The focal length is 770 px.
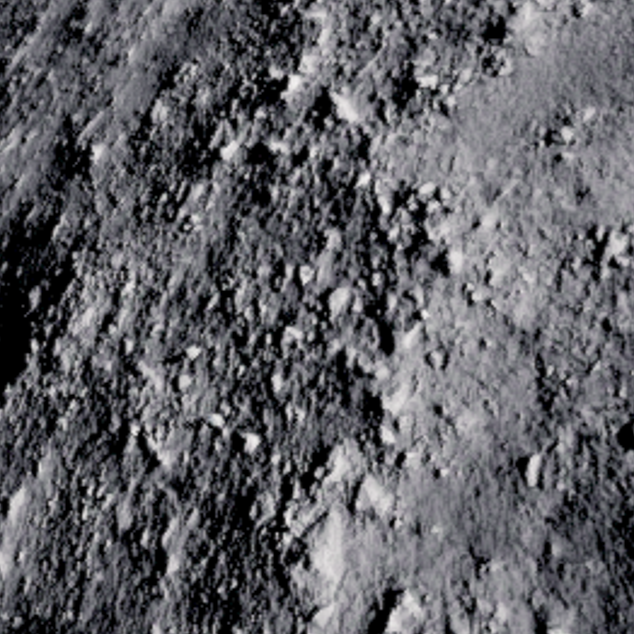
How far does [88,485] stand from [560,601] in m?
1.24

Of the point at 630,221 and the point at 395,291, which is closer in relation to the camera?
the point at 630,221

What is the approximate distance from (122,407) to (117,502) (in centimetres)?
28

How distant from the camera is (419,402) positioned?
5.38 ft

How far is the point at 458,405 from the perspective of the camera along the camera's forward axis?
159 centimetres

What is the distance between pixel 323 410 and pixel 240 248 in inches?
25.5

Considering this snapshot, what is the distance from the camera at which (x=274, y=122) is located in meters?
2.45

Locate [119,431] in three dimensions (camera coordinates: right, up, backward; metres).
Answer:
(-0.55, -0.31, -2.12)

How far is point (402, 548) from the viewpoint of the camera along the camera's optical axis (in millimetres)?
1510

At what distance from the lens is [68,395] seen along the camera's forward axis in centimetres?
234

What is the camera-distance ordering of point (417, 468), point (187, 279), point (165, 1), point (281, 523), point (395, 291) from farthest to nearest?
point (165, 1)
point (187, 279)
point (395, 291)
point (281, 523)
point (417, 468)

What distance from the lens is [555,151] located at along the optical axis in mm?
1762

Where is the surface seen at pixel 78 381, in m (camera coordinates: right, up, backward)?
(-0.75, -0.20, -2.35)

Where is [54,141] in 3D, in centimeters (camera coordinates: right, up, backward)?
(-125, 83, -345)

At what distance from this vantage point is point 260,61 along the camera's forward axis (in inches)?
106

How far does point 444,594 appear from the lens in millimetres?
1430

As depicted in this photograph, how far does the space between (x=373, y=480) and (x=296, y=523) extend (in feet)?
0.63

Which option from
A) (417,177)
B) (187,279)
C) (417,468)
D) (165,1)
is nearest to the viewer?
(417,468)

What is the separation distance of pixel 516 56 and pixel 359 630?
4.49 feet

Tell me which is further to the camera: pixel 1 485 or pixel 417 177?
pixel 1 485

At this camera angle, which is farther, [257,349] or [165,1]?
[165,1]

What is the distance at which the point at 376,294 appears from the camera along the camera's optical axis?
72.7 inches

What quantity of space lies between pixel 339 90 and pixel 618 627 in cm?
159
